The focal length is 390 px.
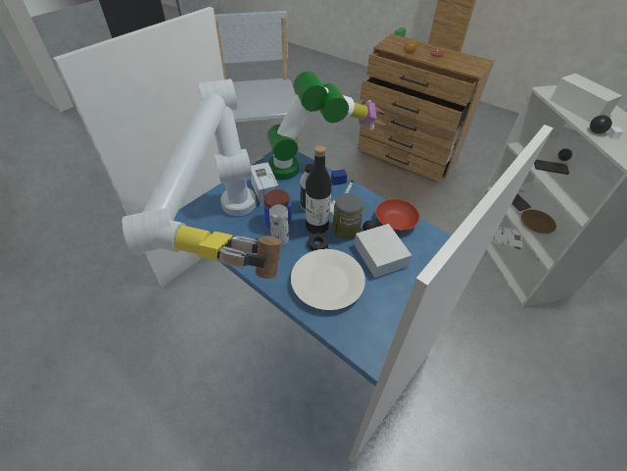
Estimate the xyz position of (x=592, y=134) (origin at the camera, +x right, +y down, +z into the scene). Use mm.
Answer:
(1032, -372, 1447)

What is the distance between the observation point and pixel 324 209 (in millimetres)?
1172

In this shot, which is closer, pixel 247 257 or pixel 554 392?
pixel 247 257

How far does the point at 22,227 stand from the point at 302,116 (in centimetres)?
189.5

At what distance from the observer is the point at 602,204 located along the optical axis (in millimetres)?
1416

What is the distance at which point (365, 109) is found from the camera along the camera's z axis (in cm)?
133.3

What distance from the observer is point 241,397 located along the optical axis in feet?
5.290

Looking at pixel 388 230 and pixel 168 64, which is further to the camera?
pixel 168 64

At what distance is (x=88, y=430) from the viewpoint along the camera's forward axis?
1518mm

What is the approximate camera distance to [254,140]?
9.219ft

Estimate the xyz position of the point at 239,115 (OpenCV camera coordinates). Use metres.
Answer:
(-0.414, -0.672, 2.187)

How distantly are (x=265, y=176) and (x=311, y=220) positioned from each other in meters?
0.239

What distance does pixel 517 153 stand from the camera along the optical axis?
1826mm

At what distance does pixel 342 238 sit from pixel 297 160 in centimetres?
38.7

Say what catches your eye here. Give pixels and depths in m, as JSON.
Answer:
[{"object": "can", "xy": [279, 223], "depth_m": 1.128}, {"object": "plate", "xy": [327, 279], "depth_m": 1.126}, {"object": "bowl", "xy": [398, 214], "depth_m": 1.308}, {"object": "cylinder", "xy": [270, 255], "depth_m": 0.829}]

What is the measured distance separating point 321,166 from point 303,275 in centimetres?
31.3

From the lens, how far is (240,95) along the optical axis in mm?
2329

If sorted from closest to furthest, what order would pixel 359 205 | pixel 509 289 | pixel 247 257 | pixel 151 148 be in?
pixel 247 257 < pixel 359 205 < pixel 151 148 < pixel 509 289
